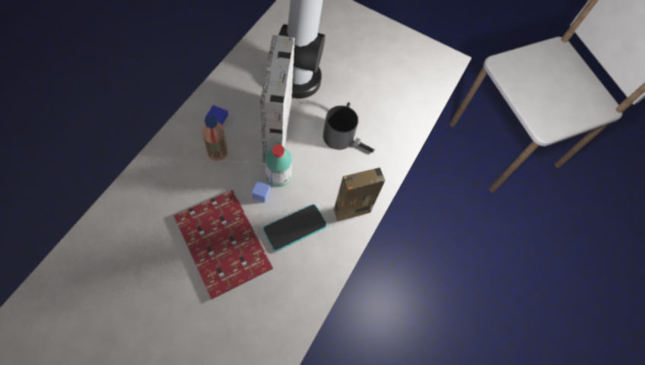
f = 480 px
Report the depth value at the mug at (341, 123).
Approximately 1.37 meters
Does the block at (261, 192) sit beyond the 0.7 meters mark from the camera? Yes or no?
Yes
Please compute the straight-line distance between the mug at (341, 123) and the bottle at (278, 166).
Approximately 0.28 meters
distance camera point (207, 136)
Approximately 1.19 meters
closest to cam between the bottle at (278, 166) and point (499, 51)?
The bottle at (278, 166)
